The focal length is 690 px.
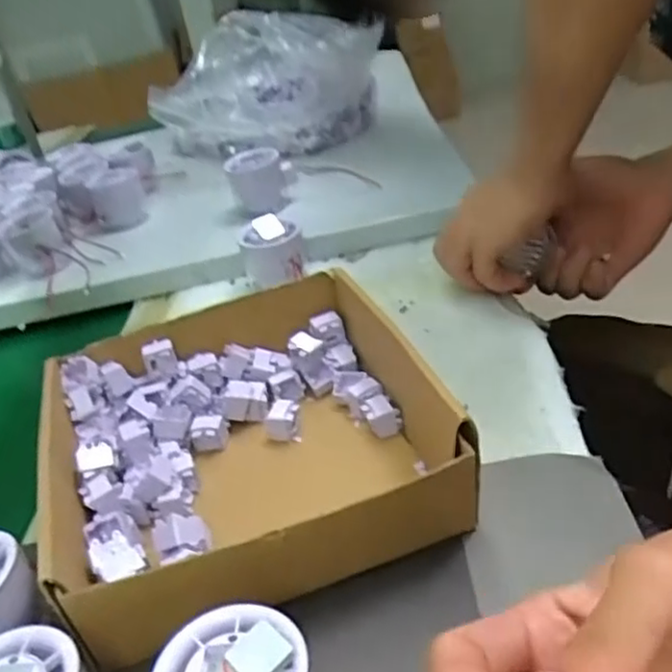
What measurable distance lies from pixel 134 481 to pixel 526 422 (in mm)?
232

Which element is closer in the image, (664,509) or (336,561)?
(336,561)

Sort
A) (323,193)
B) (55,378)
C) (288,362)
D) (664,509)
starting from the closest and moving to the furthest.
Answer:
1. (55,378)
2. (288,362)
3. (323,193)
4. (664,509)

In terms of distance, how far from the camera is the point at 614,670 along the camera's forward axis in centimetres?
16.7

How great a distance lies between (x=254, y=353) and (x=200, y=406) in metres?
0.054

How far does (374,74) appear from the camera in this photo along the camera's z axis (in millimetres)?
1070

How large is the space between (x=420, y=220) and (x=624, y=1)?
0.264m

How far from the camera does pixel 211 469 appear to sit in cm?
43.6

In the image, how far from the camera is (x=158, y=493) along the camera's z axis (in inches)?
15.33

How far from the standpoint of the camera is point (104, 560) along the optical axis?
0.326 m

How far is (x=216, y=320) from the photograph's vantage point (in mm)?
469

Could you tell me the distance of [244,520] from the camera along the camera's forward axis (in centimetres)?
41.0

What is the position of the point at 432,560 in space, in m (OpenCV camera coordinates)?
(0.048, 0.112, 0.347)

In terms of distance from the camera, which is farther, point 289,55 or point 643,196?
point 289,55

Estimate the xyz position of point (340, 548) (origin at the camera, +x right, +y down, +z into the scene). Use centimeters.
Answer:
(0.2, 9.8, 32.2)

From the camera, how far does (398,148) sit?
910 mm

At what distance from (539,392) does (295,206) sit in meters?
0.380

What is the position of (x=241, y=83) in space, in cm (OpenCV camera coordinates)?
(-12.0, -32.1, 87.7)

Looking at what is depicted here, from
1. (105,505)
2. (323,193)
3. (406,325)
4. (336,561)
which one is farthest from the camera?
(323,193)

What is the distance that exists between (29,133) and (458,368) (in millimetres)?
951

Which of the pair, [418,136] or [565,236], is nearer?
[565,236]

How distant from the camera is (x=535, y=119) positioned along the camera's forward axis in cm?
61.3

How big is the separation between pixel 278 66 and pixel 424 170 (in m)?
0.236
